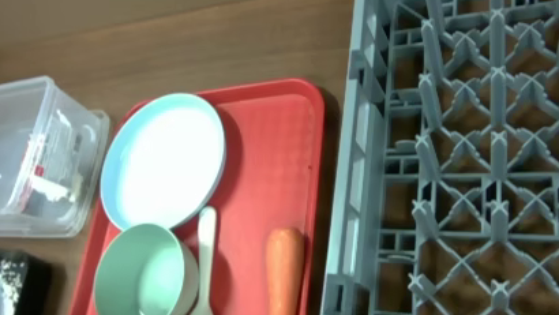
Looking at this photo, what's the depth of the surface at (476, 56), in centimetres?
41.7 centimetres.
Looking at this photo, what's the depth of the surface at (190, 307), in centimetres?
45.1 centimetres.
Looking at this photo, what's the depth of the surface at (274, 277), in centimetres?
40.3 centimetres.
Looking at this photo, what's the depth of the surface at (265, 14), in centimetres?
58.4 centimetres.
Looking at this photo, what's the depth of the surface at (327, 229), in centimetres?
43.0 centimetres.
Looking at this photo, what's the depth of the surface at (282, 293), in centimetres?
39.6 centimetres.
